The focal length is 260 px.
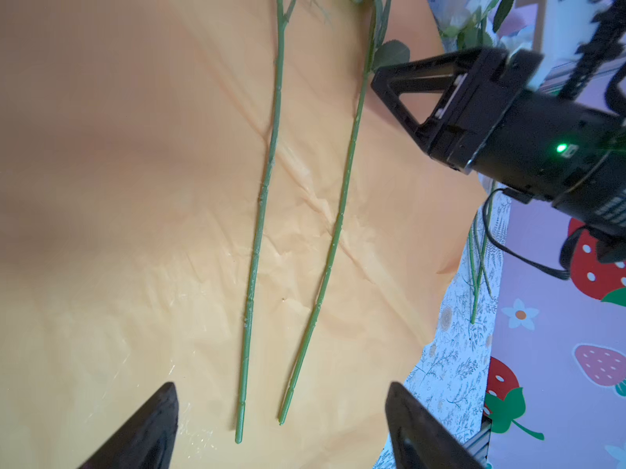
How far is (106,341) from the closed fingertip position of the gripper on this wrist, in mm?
123

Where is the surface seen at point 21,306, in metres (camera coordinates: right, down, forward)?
(-0.149, 0.034, 0.117)

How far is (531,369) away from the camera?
592mm

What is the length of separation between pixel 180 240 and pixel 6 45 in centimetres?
11.7

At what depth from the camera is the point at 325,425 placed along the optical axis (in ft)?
0.888

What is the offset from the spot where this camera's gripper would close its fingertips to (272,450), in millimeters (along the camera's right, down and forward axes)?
(-26, 128, 136)

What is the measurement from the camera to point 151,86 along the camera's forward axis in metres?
0.152

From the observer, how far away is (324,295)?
25.9 centimetres

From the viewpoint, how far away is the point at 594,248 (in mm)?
557

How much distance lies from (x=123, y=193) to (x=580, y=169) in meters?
0.250

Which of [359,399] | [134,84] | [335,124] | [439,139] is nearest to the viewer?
[134,84]

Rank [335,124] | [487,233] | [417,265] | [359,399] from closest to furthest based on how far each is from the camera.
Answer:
1. [335,124]
2. [359,399]
3. [417,265]
4. [487,233]

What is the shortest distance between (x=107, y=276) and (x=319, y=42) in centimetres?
23.8

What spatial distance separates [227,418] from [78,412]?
10.1 centimetres

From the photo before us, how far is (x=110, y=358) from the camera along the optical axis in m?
0.143

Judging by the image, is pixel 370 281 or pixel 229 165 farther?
pixel 370 281

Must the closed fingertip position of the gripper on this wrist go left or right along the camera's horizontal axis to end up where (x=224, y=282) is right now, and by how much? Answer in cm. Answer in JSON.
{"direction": "left", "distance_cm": 5.6}

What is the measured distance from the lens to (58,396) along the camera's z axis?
0.127 meters

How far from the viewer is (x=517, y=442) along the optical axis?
0.590 m

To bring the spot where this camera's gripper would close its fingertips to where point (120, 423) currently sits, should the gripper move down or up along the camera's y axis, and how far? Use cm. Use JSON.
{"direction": "down", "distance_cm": 5.7}

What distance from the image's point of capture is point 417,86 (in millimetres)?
207

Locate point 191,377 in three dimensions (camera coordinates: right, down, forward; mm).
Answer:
(-88, 96, 176)

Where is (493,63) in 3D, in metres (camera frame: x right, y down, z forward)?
(0.100, -0.090, 0.164)

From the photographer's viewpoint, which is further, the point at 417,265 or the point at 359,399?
the point at 417,265

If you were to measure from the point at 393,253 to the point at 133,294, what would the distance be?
0.275 m

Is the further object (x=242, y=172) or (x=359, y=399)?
(x=359, y=399)

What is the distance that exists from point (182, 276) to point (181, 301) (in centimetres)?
1.6
